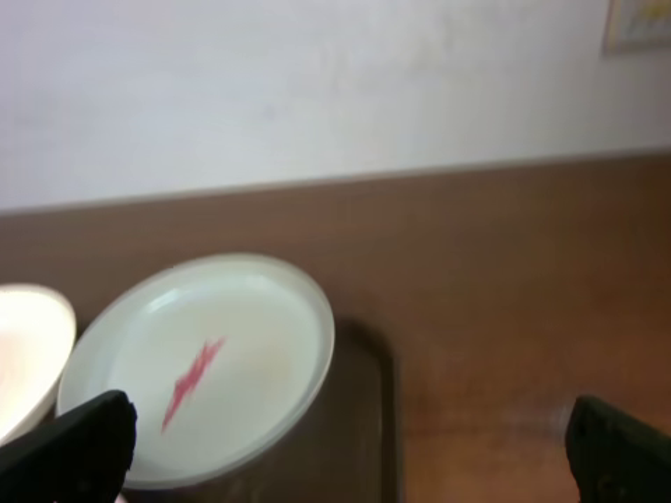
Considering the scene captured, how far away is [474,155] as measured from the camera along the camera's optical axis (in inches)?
24.43

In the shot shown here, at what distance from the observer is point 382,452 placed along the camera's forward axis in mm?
269

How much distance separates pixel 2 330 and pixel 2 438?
12.6 cm

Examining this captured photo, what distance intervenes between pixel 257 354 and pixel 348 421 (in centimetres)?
8.4

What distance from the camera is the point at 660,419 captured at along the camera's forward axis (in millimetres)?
267

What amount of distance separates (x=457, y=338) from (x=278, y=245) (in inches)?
8.92

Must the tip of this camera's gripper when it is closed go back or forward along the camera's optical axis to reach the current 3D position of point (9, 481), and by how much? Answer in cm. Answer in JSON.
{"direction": "back", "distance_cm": 3.2}

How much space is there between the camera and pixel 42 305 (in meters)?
0.38

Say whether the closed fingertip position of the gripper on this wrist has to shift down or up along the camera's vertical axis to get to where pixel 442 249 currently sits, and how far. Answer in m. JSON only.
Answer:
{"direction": "up", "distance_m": 0.037}

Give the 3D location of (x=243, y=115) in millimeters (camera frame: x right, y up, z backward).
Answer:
(-118, 176, -588)

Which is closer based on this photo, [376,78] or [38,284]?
[38,284]

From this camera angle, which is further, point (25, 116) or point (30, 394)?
point (25, 116)

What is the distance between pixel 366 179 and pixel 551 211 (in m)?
0.24

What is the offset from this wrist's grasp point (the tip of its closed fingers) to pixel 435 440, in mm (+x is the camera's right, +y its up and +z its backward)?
(58, -80, -177)

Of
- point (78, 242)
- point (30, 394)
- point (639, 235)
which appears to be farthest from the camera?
point (78, 242)

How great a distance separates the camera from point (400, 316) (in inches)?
14.67

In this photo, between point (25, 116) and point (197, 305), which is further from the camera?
point (25, 116)

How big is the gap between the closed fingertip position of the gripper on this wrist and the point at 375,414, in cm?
21.1

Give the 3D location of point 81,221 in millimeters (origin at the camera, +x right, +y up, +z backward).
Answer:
(-332, 39, -600)

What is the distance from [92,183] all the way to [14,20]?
0.679ft

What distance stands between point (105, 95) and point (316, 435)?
1.661 feet

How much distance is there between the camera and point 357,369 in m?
0.33

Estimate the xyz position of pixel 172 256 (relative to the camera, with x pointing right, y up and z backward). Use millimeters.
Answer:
(-176, -5, -497)

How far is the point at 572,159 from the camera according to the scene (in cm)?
60.5

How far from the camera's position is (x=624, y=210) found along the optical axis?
47.9 centimetres

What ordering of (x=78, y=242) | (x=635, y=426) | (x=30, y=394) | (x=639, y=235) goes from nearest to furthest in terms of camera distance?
(x=635, y=426), (x=30, y=394), (x=639, y=235), (x=78, y=242)

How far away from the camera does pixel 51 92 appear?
0.57m
